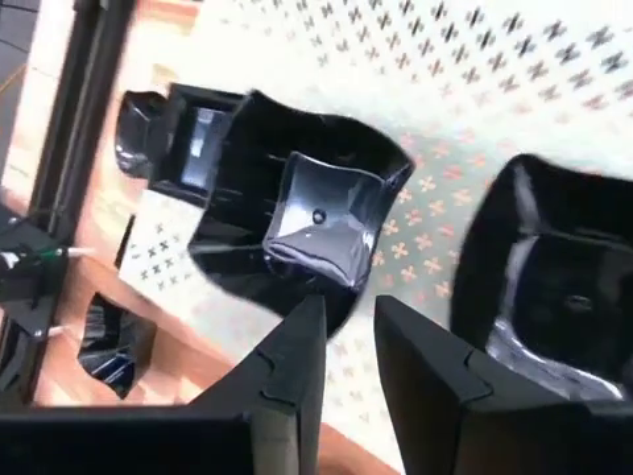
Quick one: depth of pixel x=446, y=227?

Roughly 0.184 meters from the viewpoint.

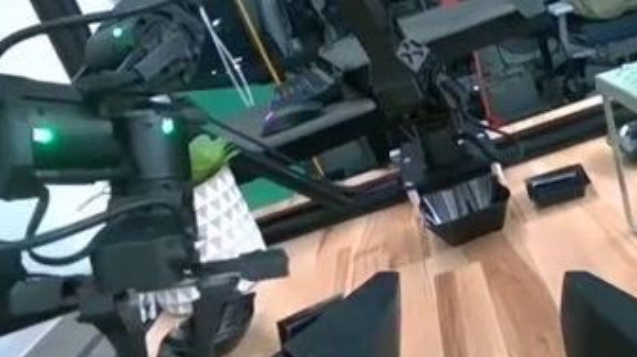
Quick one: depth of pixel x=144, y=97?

Roughly 0.460 meters from the viewpoint.

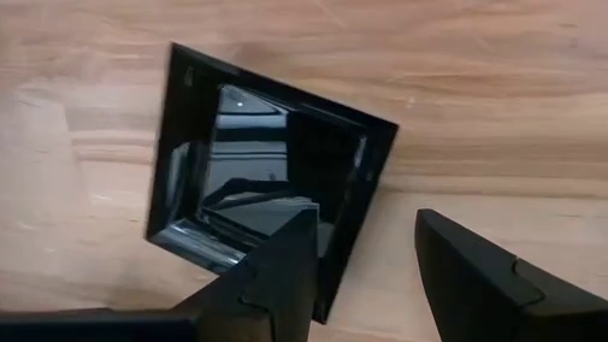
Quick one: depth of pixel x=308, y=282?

Roughly 0.089 meters from the viewpoint.

